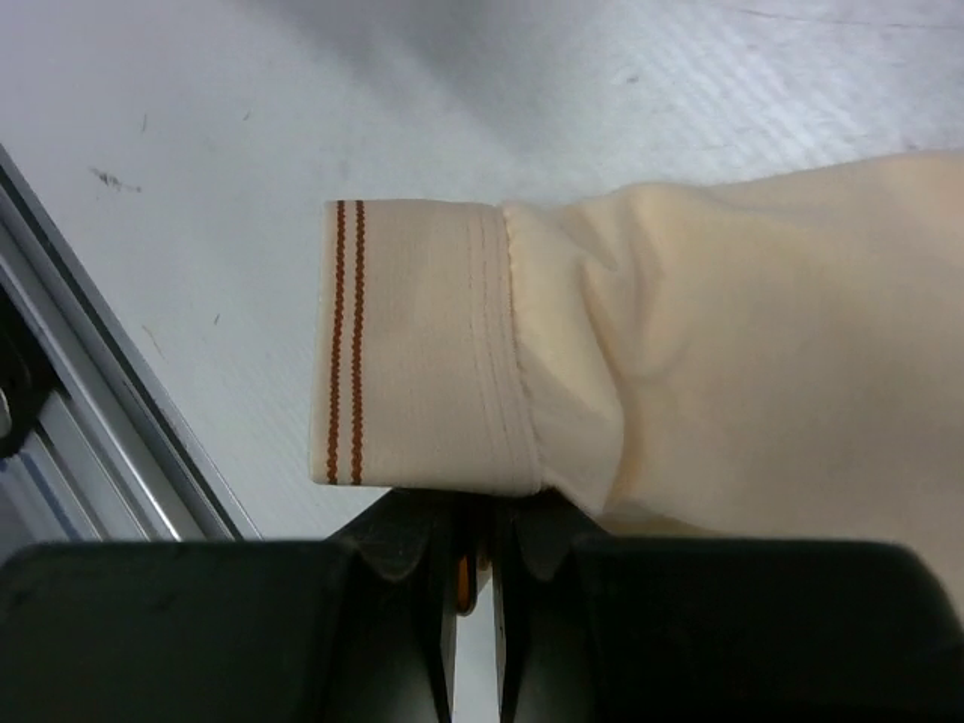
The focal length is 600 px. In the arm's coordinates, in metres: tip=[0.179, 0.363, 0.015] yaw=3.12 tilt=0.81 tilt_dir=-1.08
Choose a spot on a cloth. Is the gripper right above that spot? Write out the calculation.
Cloth: at (728, 360)
Where the gripper would land: (486, 423)
Error right in the image ≈ 0.059 m
Error up in the image ≈ 0.024 m
Image right, in the arm's axes = (cos(yaw), sin(yaw)) = (cos(3.12), sin(3.12)) = (-1.000, 0.022)
Image up, in the arm's axes = (-sin(yaw), cos(yaw)) = (-0.022, -1.000)
Move = error right · image right + error up · image up = 0.059 · (-1.000, 0.022) + 0.024 · (-0.022, -1.000) = (-0.060, -0.023) m
New position = tip + move = (0.179, 0.363) + (-0.060, -0.023) = (0.119, 0.340) m
Length of the move = √((-0.060)² + (-0.023)²) = 0.064 m
Lined up (within 0.02 m)? 0.064 ≥ 0.02, so no
